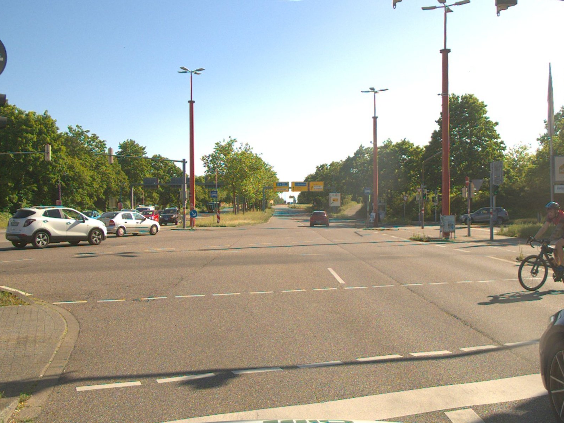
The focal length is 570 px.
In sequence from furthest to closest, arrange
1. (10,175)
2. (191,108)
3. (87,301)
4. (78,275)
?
(10,175), (191,108), (78,275), (87,301)

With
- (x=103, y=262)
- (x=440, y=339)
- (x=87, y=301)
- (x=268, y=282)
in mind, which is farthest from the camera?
(x=103, y=262)

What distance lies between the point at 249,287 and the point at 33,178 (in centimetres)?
7290

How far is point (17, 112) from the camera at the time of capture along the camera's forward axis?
63782 millimetres

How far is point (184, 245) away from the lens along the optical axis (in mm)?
24240

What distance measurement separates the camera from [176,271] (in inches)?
564

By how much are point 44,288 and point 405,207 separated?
230 feet

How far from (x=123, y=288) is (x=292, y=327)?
16.5 feet

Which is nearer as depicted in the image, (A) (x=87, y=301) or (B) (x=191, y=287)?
(A) (x=87, y=301)

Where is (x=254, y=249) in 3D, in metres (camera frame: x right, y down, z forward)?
(-1.07, 1.40, 21.94)

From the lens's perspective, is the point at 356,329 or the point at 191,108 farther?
the point at 191,108

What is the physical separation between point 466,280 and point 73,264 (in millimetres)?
10480

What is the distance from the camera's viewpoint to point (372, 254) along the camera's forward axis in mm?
19819

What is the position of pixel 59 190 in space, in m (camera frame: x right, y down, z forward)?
(-28.58, -2.53, 72.76)

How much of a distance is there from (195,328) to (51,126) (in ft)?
208

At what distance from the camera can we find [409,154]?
73244mm

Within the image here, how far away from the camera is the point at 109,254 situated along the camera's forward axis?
19.5 meters

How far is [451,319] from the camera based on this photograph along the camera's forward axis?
8.37 m

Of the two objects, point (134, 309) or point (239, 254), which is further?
point (239, 254)

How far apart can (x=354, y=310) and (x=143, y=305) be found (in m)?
3.50

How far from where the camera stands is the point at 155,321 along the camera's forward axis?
26.7 feet

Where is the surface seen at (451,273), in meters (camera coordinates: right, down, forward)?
(4.24, 1.48, 14.29)

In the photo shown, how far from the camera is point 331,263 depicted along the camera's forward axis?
54.9ft
